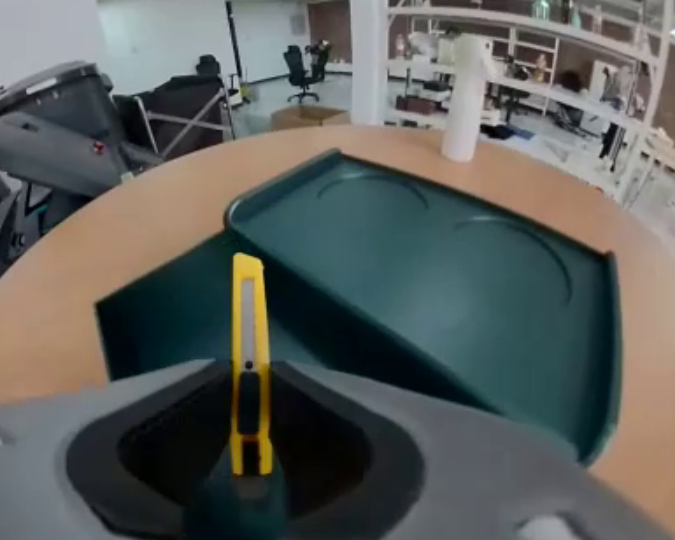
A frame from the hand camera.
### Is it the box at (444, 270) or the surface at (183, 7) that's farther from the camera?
surface at (183, 7)

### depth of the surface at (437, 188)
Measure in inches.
8.3

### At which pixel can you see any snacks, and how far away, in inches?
Not in the image.

